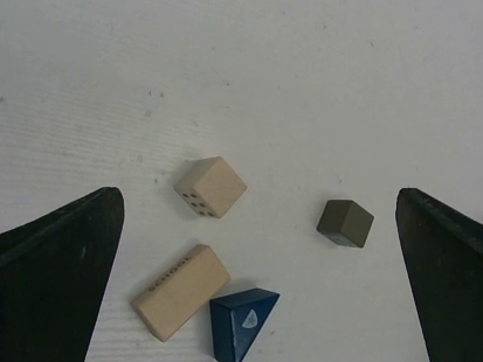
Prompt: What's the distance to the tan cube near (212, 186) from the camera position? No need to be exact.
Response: The camera is 0.29m from the tan cube near (212, 186).

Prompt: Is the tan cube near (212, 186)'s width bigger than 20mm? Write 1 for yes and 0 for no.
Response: 1

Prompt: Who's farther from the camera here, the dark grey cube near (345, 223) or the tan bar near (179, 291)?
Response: The dark grey cube, I'd say.

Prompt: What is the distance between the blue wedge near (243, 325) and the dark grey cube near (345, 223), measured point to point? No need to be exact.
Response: I get 0.11m.

